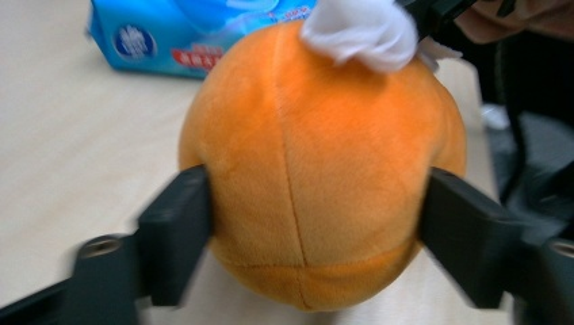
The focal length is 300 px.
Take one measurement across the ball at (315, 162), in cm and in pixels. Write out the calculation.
Real size ≈ 7.4 cm
Endpoints: (199, 92), (416, 223)
Size in pixels = √((416 − 199)² + (223 − 92)²) = 253 px
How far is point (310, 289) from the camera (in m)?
0.082
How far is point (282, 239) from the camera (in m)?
0.078
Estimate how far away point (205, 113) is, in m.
0.083
